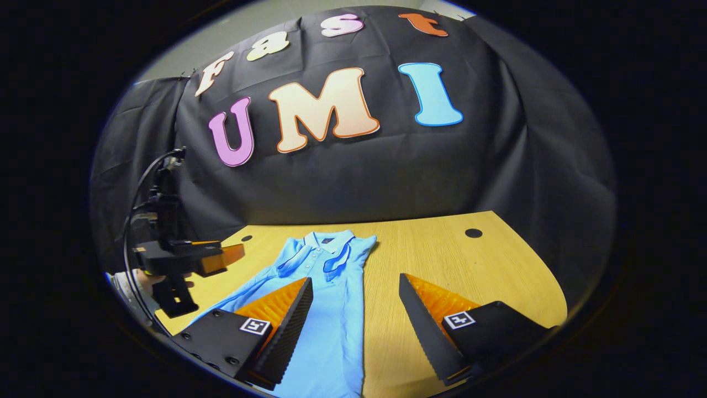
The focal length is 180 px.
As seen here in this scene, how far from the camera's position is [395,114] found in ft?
1.539

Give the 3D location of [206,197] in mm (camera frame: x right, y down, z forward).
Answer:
(-702, -36, 615)

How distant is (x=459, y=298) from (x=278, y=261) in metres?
0.477

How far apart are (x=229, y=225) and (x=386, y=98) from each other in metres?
0.922

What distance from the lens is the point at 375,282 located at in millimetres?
337

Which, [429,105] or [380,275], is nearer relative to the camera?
[380,275]

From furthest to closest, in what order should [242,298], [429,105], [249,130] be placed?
1. [249,130]
2. [429,105]
3. [242,298]

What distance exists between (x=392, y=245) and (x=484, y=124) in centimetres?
56.0

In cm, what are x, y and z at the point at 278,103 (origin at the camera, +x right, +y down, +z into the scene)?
(-26.5, -39.6, 47.8)

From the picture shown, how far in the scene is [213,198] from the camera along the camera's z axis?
2.063ft

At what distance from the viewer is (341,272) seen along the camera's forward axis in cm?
37.9

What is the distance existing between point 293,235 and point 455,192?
0.613 m

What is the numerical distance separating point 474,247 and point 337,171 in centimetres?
48.9

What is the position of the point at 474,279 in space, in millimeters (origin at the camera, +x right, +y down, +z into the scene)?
(247, 177, 267)

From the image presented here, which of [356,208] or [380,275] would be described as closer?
[380,275]

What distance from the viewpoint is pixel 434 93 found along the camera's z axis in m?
0.413

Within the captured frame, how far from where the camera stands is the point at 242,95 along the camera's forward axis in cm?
45.7

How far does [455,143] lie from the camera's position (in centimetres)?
47.0

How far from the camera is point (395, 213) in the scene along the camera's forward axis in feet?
1.998

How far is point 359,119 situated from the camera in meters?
0.489

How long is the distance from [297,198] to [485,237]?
648mm

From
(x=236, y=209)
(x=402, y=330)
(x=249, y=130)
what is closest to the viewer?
(x=402, y=330)

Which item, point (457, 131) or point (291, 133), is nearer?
point (457, 131)
